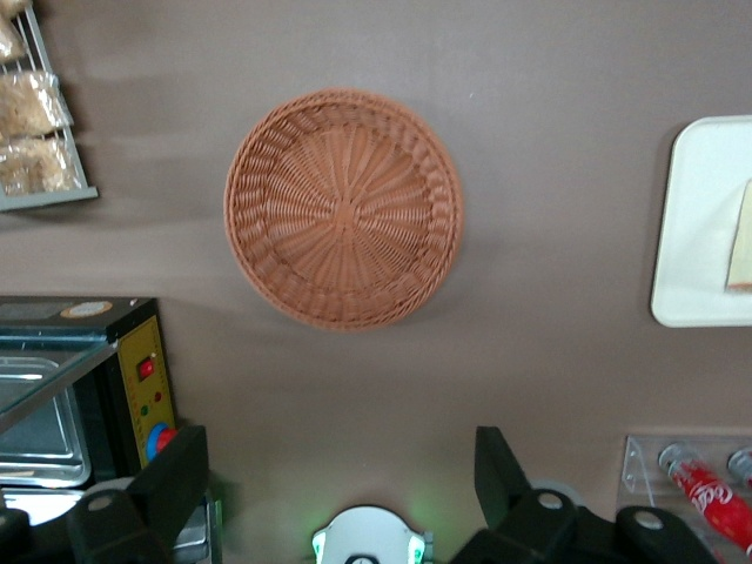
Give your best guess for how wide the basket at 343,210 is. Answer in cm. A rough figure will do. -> Approximately 29 centimeters.
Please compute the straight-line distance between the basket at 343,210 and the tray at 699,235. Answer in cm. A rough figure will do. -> Approximately 46 centimeters.
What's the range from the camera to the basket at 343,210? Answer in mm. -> Approximately 591 millimeters.
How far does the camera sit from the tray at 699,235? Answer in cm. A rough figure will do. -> Approximately 58 centimeters.
